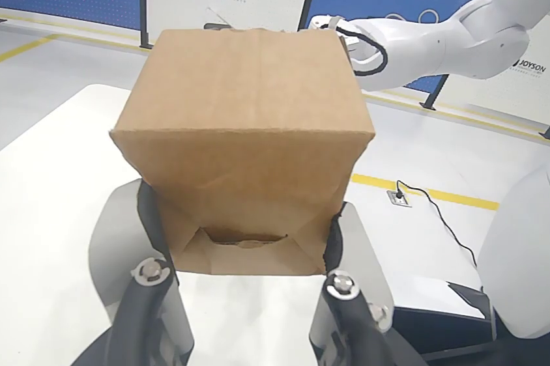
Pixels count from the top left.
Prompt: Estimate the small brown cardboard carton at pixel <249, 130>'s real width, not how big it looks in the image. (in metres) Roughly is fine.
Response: 0.07 metres

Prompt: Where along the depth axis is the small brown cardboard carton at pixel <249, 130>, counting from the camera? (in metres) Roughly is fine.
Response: 0.09 metres

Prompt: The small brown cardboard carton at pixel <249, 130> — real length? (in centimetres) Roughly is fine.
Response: 11 centimetres

